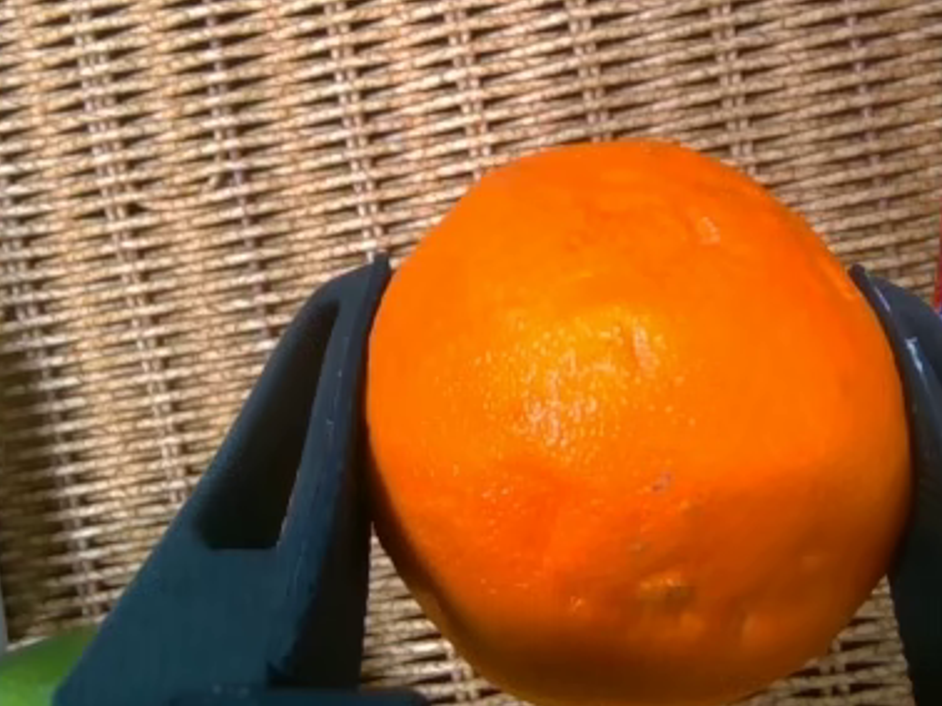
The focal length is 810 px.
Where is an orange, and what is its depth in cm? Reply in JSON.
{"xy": [636, 405], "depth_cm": 7.6}
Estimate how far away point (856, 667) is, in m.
0.184
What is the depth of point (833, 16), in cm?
18.0
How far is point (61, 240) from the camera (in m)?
0.191
